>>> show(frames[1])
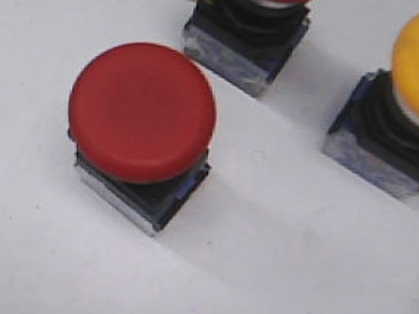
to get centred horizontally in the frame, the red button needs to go right.
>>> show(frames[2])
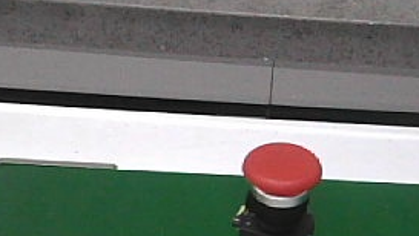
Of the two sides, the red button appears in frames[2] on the right.
